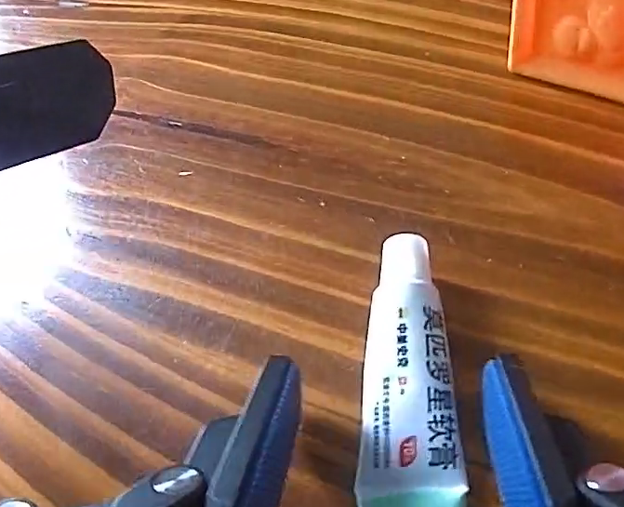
What is the distance between the camera and the tube at (413, 446)?
Answer: About 102 mm.
Tell me if the spot at (495, 104) is farther away than the spot at (360, 46). (yes/no)
Answer: No.
From where this photo was taken, how far away is the spot at (309, 80)?
Answer: About 200 mm.
Is the spot at (2, 435) less than 280 mm from the camera? (yes/no)
Answer: Yes.
For the spot at (559, 473) and the spot at (115, 59), which is farther from the camera?
Answer: The spot at (115, 59).
